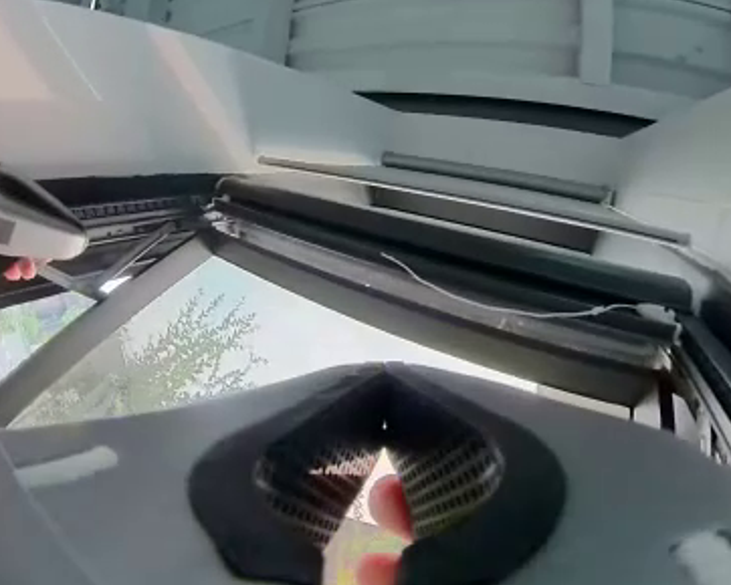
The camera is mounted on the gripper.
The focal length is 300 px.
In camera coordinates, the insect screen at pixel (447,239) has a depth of 33.0 centimetres.
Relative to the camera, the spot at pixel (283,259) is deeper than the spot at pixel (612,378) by 17.1 centimetres.
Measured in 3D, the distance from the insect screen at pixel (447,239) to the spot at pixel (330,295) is 16.5 centimetres.
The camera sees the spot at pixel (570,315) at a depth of 24.9 centimetres.
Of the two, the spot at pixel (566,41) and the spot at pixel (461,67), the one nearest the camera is the spot at pixel (566,41).
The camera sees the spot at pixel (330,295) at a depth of 40.0 centimetres.
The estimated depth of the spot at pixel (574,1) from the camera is 69.7 centimetres.
